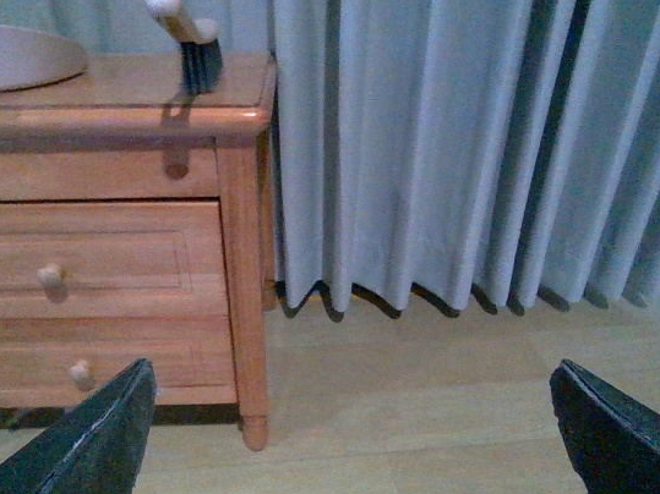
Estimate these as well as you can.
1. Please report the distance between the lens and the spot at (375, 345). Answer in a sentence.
I'd estimate 95.8 cm.
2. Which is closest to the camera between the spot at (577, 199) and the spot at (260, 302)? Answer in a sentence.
Pretty sure it's the spot at (260, 302).
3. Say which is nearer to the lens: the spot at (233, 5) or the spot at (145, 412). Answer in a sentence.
The spot at (145, 412) is closer to the camera.
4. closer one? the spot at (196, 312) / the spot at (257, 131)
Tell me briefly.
The spot at (257, 131).
